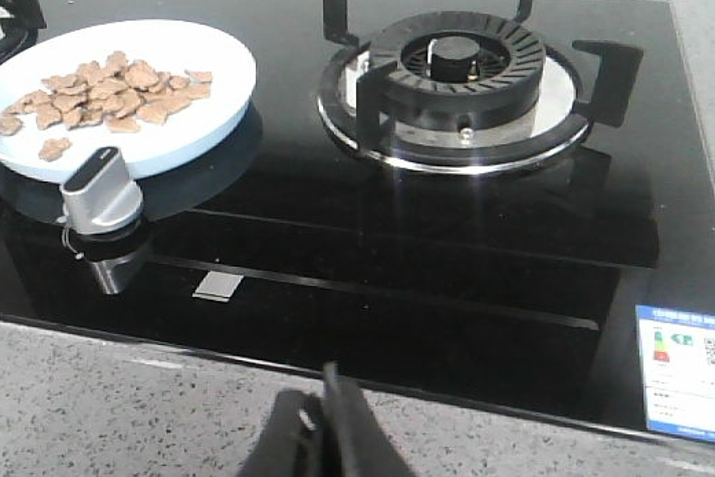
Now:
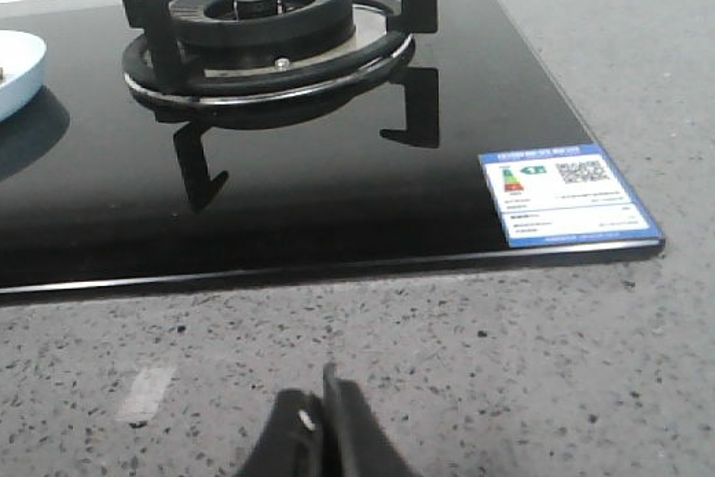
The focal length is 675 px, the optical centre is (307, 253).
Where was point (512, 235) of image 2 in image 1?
[650, 415]
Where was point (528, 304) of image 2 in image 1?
out of view
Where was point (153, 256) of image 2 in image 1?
[348, 348]
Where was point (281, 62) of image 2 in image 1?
[465, 132]
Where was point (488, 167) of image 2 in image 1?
[643, 323]
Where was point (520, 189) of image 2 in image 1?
[666, 360]
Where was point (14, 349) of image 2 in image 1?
[243, 414]
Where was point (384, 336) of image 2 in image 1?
out of view
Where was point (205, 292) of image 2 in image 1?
[387, 393]
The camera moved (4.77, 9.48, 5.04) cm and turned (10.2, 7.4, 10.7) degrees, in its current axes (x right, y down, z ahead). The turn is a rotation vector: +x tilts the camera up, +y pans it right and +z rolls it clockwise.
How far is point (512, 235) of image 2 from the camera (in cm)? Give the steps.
Match in image 1: (650, 415)
Lens distortion: small
With the camera's turn undone = (650, 415) rotated by (-10.2, -7.4, -10.7) degrees = (595, 475)
Disparity in y = 475 - 235 = 240 px
Pixels from centre = 475 - 253 = 222 px
Depth = (focal length · move down - pixels from centre · move ahead) / disparity = (675 · 9.48 - 222 · 5.04) / 240 = (6399 - 1118.88) / 240 = 5280.12 / 240 = 22.0 cm
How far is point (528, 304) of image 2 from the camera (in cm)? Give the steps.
Match in image 1: out of view, so can't triangulate
Depth ≈ 20.4 cm
